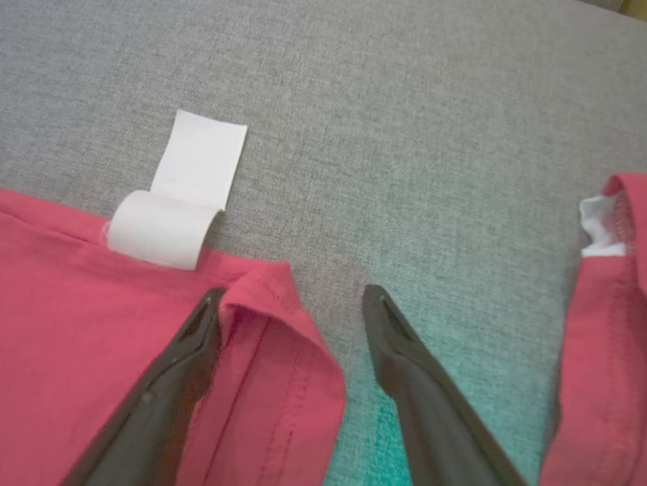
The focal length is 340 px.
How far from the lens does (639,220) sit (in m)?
0.106

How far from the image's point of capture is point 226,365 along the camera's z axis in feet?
0.295

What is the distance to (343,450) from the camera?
8.9cm

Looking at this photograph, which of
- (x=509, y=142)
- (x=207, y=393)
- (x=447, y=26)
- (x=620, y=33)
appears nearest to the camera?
(x=207, y=393)

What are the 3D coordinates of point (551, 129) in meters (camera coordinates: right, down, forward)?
(0.091, -0.045, 0.145)

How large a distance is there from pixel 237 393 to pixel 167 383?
1.11 inches

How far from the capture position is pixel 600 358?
102mm

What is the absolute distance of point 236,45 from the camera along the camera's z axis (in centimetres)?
13.8

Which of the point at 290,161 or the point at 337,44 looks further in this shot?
the point at 337,44

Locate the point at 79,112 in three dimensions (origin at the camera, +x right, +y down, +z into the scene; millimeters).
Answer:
(-88, -47, 115)

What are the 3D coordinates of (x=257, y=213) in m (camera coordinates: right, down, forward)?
(-0.022, -0.010, 0.109)

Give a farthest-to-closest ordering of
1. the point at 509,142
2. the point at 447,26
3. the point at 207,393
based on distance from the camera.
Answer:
the point at 447,26 → the point at 509,142 → the point at 207,393

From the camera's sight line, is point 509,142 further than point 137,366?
Yes

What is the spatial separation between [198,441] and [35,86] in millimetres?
139

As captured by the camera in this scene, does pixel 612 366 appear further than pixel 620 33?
No

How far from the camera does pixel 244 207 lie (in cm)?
10.9

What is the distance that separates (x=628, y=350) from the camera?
10.1 centimetres

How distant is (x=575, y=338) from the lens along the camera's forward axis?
4.24 inches

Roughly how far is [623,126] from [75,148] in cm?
21.8

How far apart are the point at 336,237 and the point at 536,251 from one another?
6.9cm

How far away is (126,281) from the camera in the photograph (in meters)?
0.093

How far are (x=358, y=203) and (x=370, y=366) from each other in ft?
0.175

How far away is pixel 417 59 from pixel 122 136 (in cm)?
12.2
